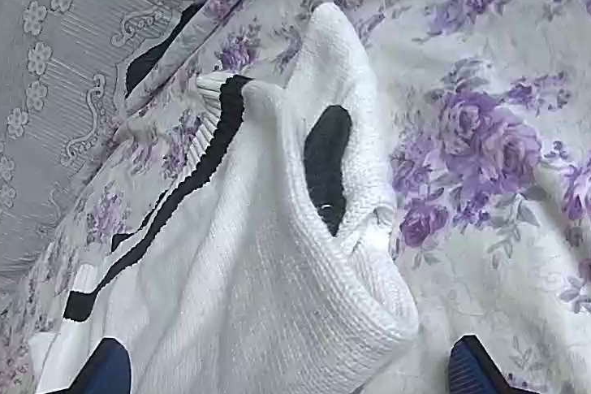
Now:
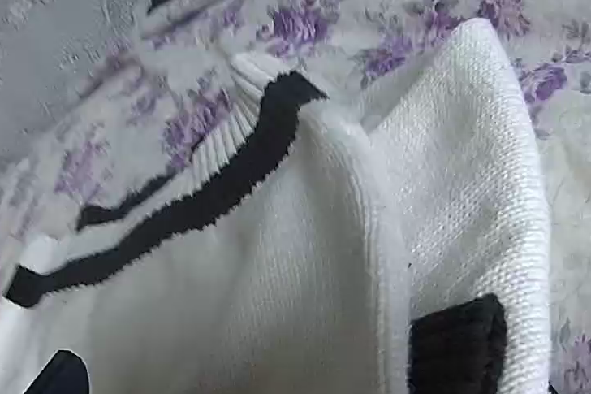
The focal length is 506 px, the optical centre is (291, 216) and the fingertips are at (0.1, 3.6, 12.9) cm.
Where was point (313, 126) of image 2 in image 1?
[252, 94]
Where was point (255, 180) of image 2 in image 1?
[226, 145]
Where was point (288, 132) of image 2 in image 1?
[239, 107]
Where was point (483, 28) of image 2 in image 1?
[327, 7]
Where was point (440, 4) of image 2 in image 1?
[314, 8]
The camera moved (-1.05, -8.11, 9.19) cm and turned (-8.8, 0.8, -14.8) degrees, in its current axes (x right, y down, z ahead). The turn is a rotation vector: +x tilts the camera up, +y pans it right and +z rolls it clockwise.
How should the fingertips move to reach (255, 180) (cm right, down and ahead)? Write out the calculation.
Same point in image 1: (226, 145)
Lens distortion: small
With the camera's turn undone = (226, 145) rotated by (8.8, -0.8, 14.8) degrees = (248, 48)
Parallax in y = 48 - 180 = -132 px
Pixels from centre = 48 - 216 = -168 px
Depth = (focal length · move down - pixels from centre · move ahead) / parallax = (506 · (-8.11) - (-168) · 9.19) / (-132) = (-4103.66 - (-1543.92)) / (-132) = -2559.74 / (-132) = 19.4 cm
Right of the camera = (x - centre x) · depth / focal length = (255 - 291) · 19.4 / 506 = -1.4 cm
Down from the camera = (y - centre y) · depth / focal length = (180 - 216) · 19.4 / 506 = -1.4 cm
Offset = (right, down, depth) - fingertips = (-1.4, -1.4, 19.4) - (0.1, 3.6, 12.9) = (-1.5, -5.0, 6.5) cm
Between the fingers? no
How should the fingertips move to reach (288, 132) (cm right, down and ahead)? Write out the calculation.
Same point in image 1: (239, 107)
Lens distortion: small
With the camera's turn undone = (239, 107) rotated by (8.8, -0.8, 14.8) degrees = (271, 12)
Parallax in y = 12 - 132 = -120 px
Pixels from centre = 12 - 216 = -204 px
Depth = (focal length · move down - pixels from centre · move ahead) / parallax = (506 · (-8.11) - (-204) · 9.19) / (-120) = (-4103.66 - (-1874.76)) / (-120) = -2228.9 / (-120) = 18.6 cm
Right of the camera = (x - centre x) · depth / focal length = (288 - 291) · 18.6 / 506 = -0.1 cm
Down from the camera = (y - centre y) · depth / focal length = (132 - 216) · 18.6 / 506 = -3.1 cm
Offset = (right, down, depth) - fingertips = (-0.1, -3.1, 18.6) - (0.1, 3.6, 12.9) = (-0.2, -6.7, 5.7) cm
Between the fingers? no
